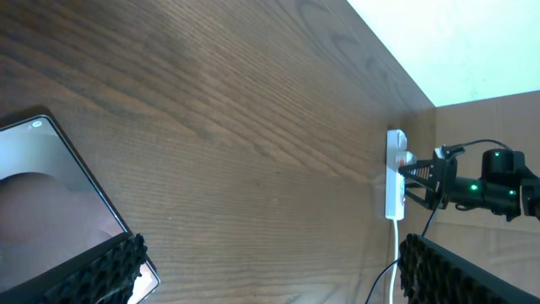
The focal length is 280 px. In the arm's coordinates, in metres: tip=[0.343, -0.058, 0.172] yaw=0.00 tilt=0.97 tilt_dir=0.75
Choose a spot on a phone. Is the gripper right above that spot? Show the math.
Phone: pixel (61, 219)
Spot straight below the gripper: (109, 214)
Error right in the picture ≈ -0.030 m
Error up in the picture ≈ -0.001 m
Picture right, in the arm's axes = (cos(yaw), sin(yaw)) = (cos(0.00), sin(0.00)) = (1.000, 0.000)
Picture up, in the arm's axes = (-sin(yaw), cos(yaw)) = (0.000, 1.000)
Move = error right * picture right + error up * picture up = -0.030 * (1.000, 0.000) + (-0.001) * (0.000, 1.000) = (-0.030, -0.001) m
Target = tip + move = (0.343, -0.058) + (-0.030, -0.001) = (0.313, -0.059) m
Distance to move = sqrt((-0.030)^2 + (-0.001)^2) = 0.030 m
Lined up (within 0.02 m)? 0.030 >= 0.02, so no
